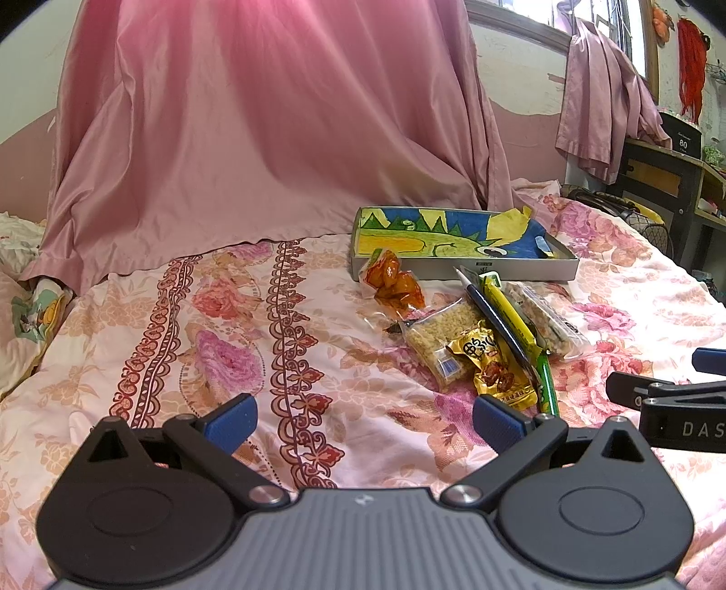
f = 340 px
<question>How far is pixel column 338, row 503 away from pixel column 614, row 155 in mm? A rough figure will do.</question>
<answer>1143</answer>
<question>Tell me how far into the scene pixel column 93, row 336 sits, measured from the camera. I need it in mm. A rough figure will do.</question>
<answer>308</answer>
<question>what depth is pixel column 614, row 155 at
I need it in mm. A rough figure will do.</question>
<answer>727</answer>
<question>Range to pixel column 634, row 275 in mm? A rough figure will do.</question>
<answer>446</answer>
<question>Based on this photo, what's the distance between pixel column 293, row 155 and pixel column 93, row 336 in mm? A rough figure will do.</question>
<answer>487</answer>
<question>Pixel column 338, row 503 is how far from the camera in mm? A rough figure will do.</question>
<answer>57</answer>
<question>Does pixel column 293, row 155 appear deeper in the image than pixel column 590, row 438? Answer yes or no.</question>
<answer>yes</answer>
